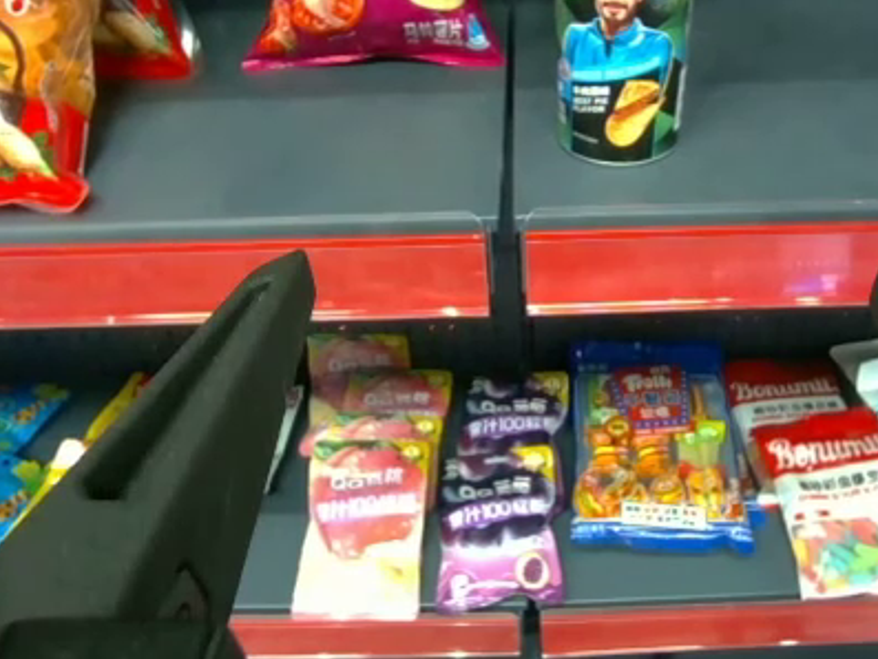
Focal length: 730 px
The real width of the packets is roughly 6.2 inches.
